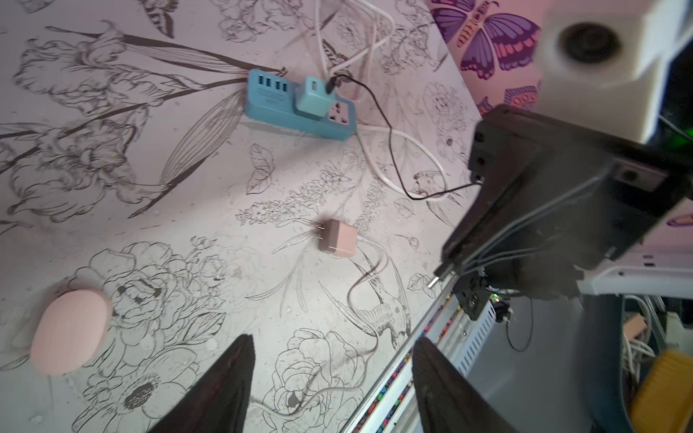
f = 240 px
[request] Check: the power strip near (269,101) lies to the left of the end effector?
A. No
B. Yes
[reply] B
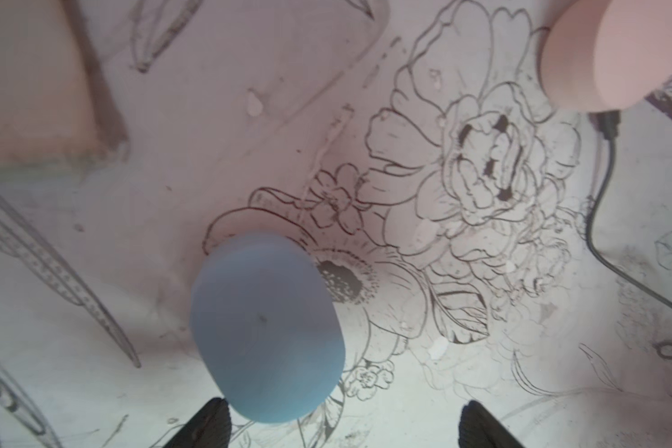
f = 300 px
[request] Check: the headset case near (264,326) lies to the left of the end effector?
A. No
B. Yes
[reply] B
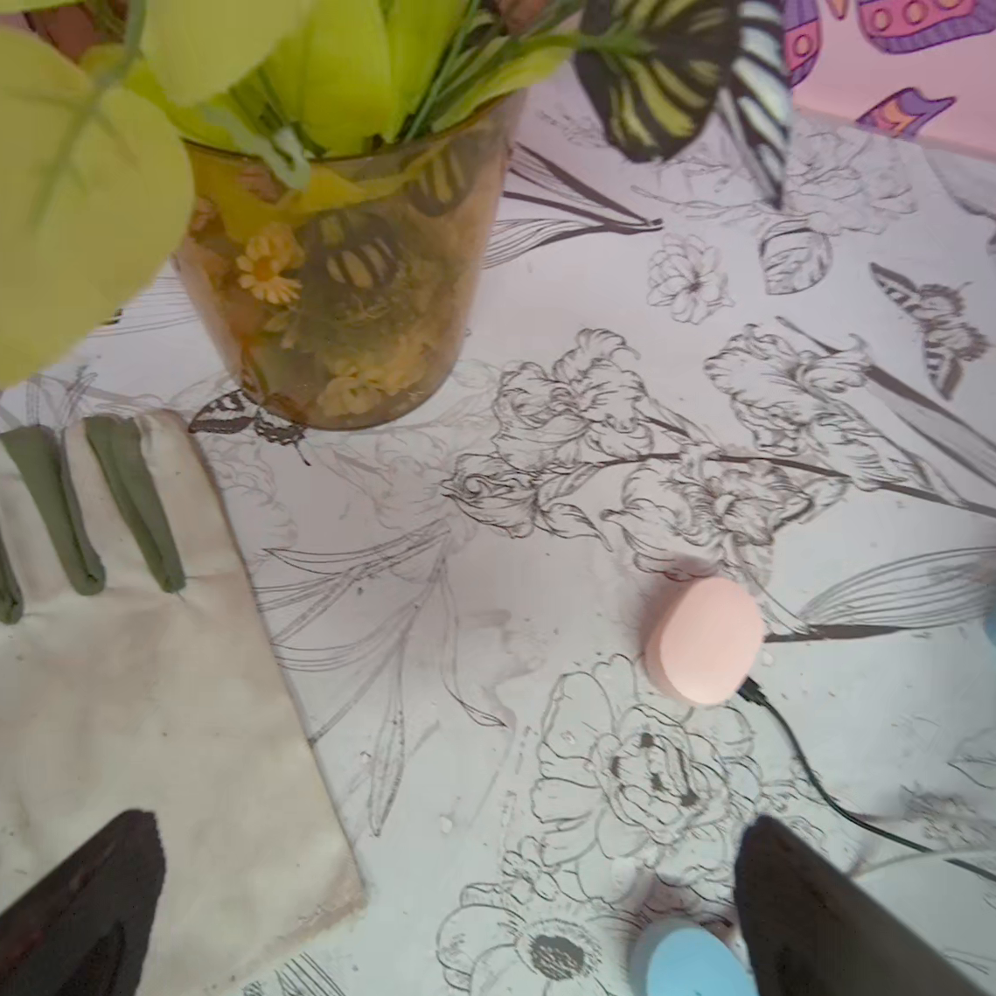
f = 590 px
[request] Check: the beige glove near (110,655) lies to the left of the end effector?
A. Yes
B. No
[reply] A
